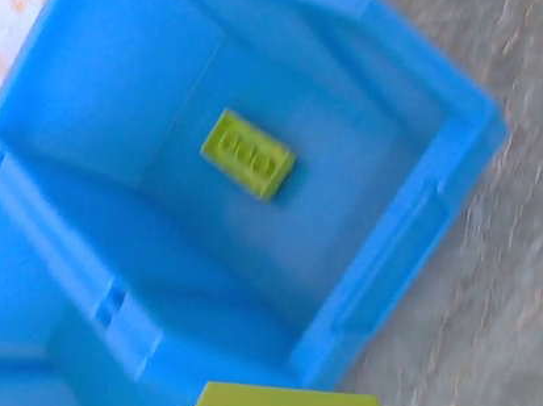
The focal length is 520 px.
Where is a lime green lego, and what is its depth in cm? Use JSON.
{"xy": [258, 162], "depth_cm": 31.2}
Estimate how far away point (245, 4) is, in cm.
26.2
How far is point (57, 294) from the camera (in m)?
0.384
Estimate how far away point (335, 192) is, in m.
0.292
